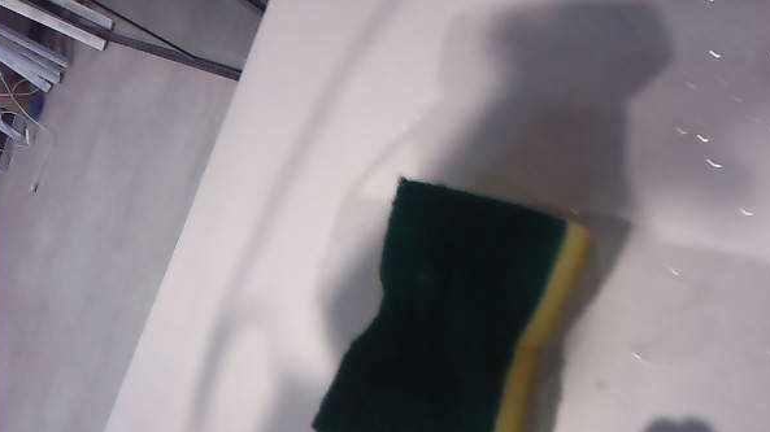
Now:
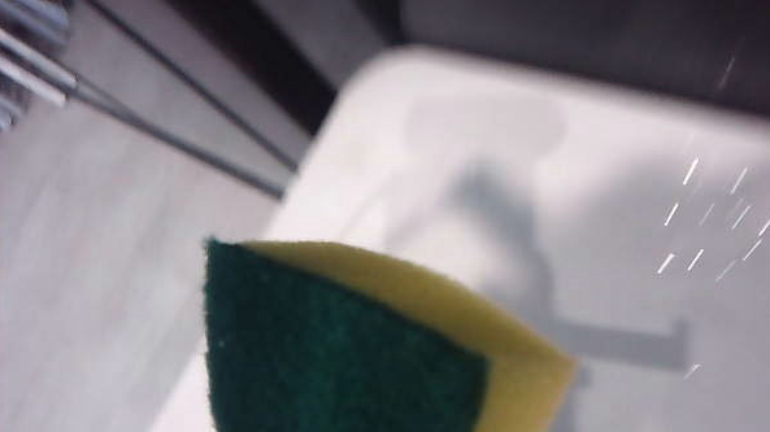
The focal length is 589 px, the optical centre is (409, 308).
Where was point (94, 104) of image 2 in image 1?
[131, 41]
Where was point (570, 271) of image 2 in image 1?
out of view
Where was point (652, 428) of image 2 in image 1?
[733, 130]
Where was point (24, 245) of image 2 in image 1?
[90, 194]
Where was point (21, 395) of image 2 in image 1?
[111, 334]
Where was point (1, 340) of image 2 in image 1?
[86, 286]
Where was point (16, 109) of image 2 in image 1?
[62, 62]
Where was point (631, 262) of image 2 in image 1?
out of view
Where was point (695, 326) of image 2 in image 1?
out of view
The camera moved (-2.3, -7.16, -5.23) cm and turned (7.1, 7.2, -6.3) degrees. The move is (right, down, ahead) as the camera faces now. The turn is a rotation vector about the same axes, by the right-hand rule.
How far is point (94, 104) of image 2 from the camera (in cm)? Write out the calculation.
Same point in image 1: (131, 41)
Lens distortion: small
Corrected for the turn = (131, 41) rotated by (-7.1, -7.2, 6.3) degrees = (80, 78)
Parallax in y = 78 - 104 = -26 px
Pixels from centre = 78 - 308 = -230 px
Depth = (focal length * move down - pixels from centre * move ahead) / parallax = (589 * (-7.16) - (-230) * (-5.23)) / (-26) = (-4217.24 - 1202.9) / (-26) = -5420.14 / (-26) = 208.5 cm
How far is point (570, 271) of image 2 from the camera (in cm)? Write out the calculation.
Same point in image 1: out of view, so can't triangulate
Depth by eye ≈ 28.6 cm
